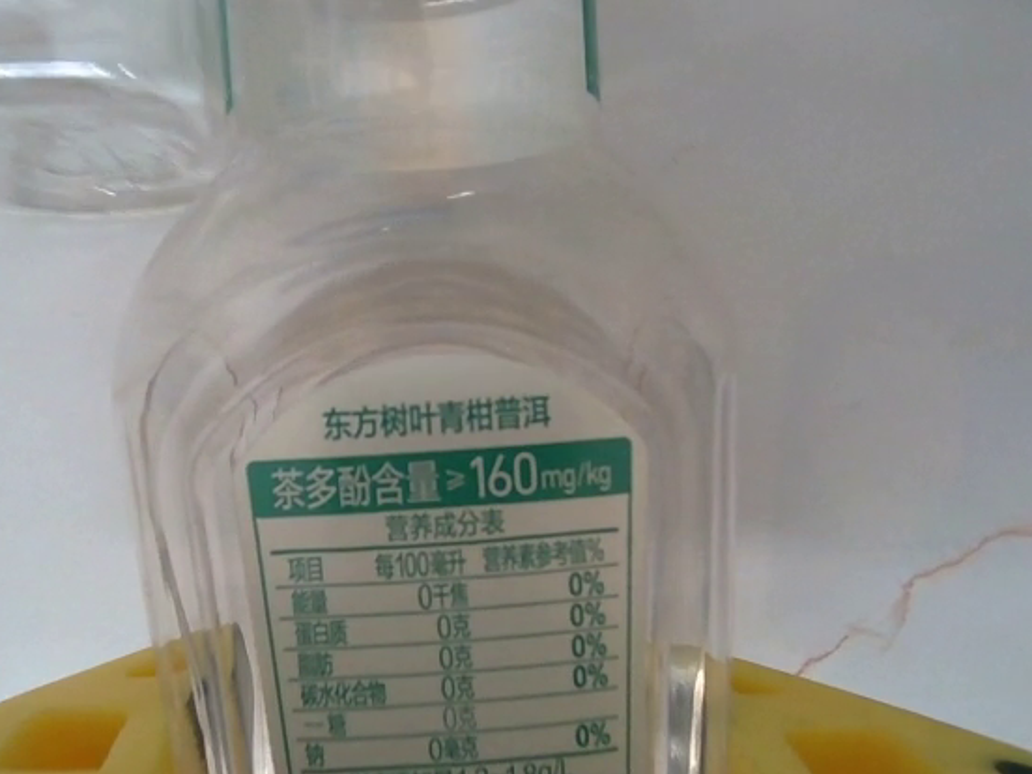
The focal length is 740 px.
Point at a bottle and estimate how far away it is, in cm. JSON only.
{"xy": [423, 387], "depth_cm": 6.1}
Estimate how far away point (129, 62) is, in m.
0.13
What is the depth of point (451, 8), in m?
0.13
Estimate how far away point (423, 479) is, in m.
0.06
